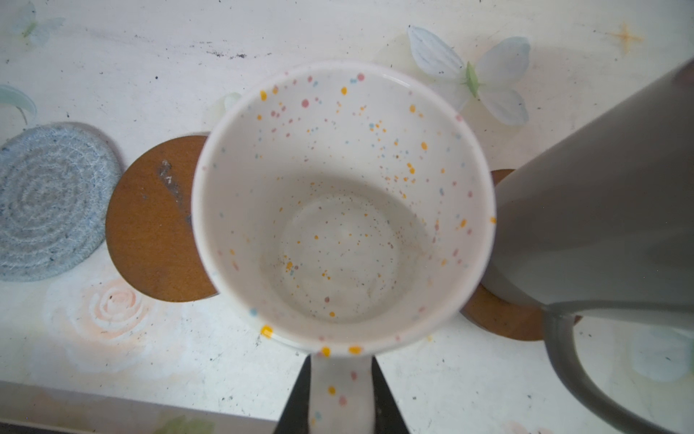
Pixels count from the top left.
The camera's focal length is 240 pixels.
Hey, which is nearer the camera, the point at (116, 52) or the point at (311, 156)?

The point at (311, 156)

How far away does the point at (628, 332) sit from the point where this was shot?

Around 6.6 inches

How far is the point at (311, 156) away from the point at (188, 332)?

Around 5.5 inches

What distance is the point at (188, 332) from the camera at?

Around 6.4 inches

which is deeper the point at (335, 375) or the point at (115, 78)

The point at (115, 78)

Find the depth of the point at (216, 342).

Around 6.4 inches

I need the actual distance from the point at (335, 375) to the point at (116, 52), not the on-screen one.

Around 11.3 inches

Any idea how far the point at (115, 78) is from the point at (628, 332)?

Around 16.7 inches

